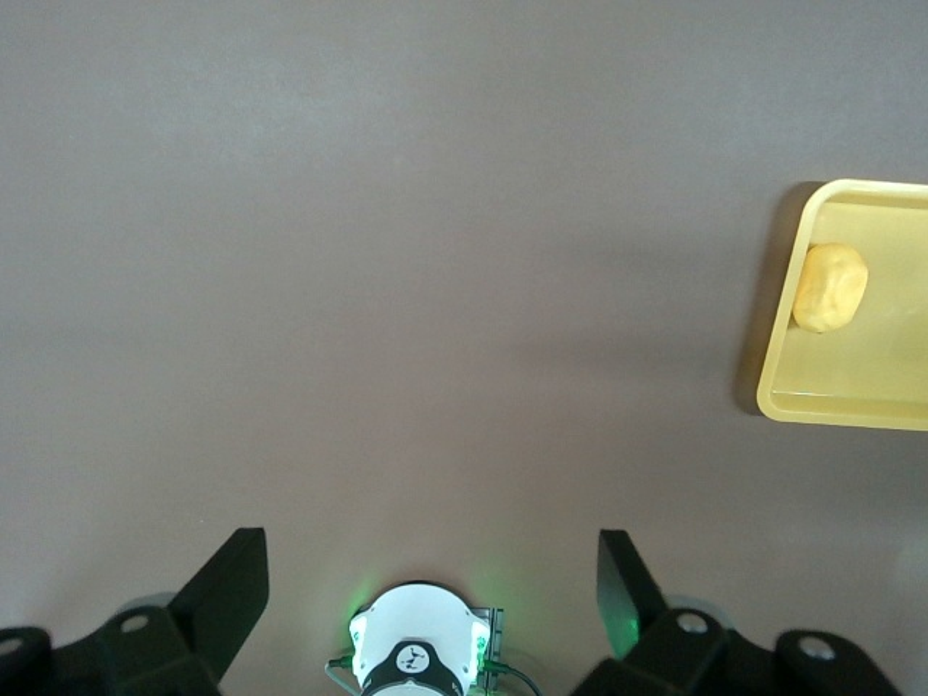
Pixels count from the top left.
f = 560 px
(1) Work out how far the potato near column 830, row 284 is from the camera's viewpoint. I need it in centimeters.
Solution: ~55.2 cm
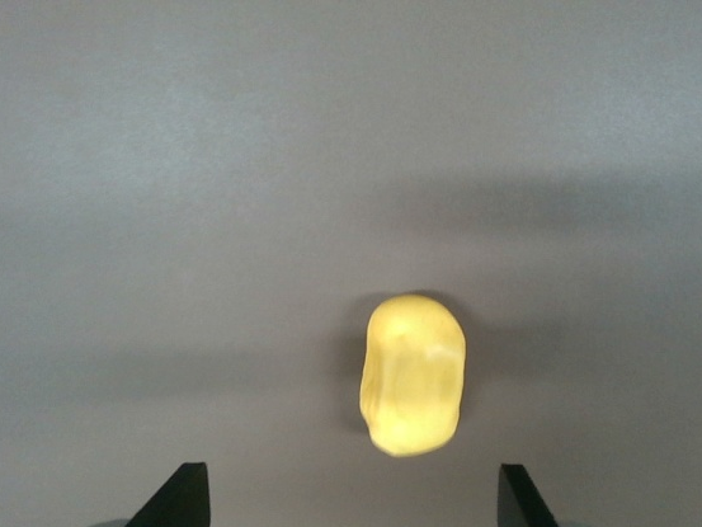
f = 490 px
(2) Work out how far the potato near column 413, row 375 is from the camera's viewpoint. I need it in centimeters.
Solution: ~23.9 cm
